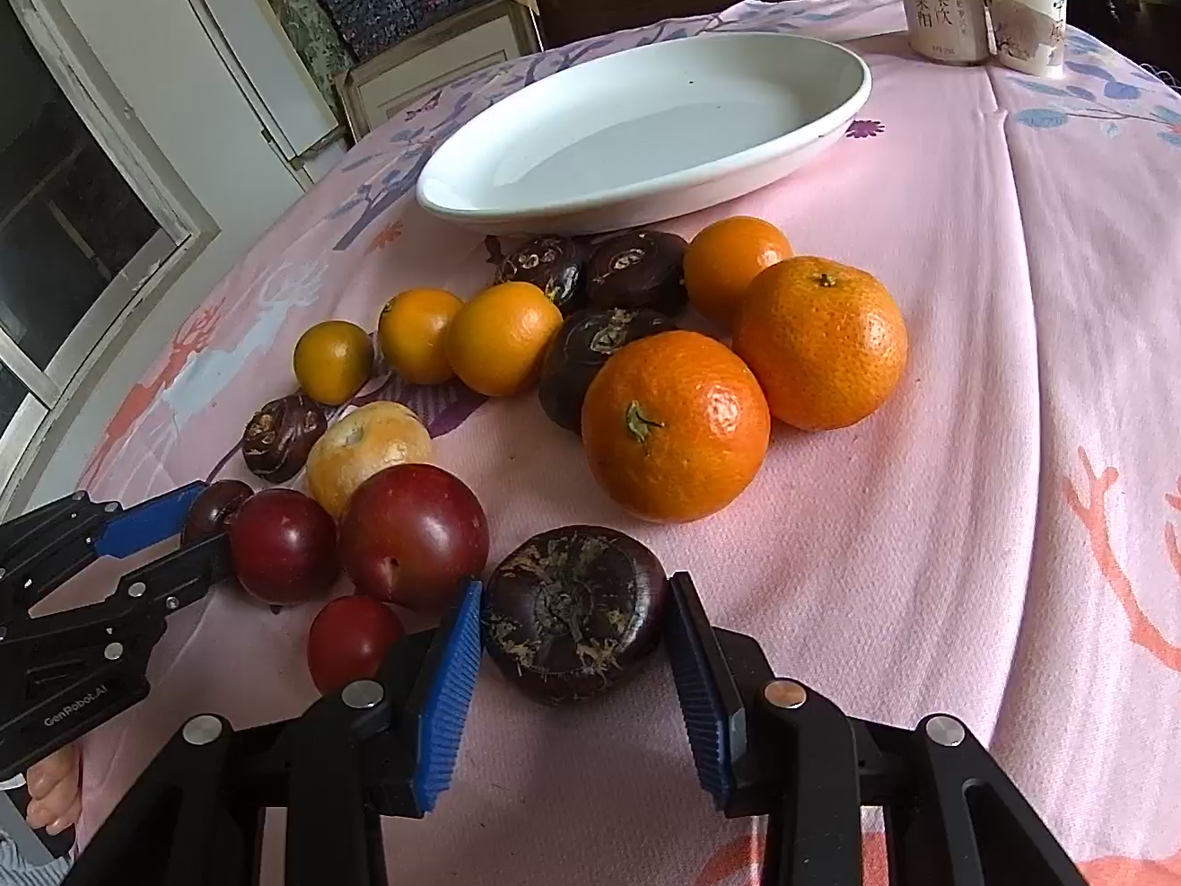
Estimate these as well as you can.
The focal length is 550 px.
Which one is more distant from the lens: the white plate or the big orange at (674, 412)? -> The white plate
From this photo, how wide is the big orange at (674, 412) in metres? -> 0.042 metres
